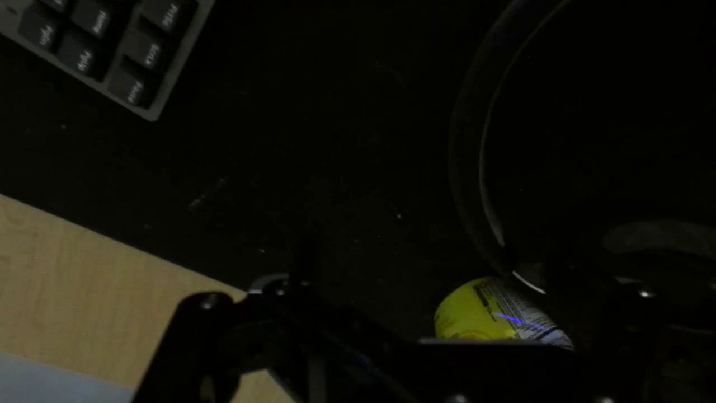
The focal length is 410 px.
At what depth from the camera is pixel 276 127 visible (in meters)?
0.24

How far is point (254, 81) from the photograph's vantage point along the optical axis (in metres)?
0.23

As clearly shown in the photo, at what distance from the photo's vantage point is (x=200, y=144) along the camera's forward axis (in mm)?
244

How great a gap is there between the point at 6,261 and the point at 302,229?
193 millimetres

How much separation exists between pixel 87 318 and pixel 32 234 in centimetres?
7.1

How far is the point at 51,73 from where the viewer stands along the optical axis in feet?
0.72

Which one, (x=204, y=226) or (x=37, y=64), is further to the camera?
(x=204, y=226)

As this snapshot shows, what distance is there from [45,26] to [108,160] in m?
0.08

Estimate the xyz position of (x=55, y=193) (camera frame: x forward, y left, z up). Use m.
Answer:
(0.250, 0.186, 0.006)

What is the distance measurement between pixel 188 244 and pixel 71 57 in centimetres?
12.8

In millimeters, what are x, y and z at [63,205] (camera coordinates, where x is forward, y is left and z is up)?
(254, 183, -1)

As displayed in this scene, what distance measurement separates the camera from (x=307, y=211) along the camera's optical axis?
0.27 m

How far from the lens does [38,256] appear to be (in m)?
0.27

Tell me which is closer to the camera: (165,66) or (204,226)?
(165,66)

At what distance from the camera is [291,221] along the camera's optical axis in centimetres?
27.2

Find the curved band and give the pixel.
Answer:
(466, 148)

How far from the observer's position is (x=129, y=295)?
0.940ft

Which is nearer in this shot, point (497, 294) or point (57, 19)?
point (57, 19)
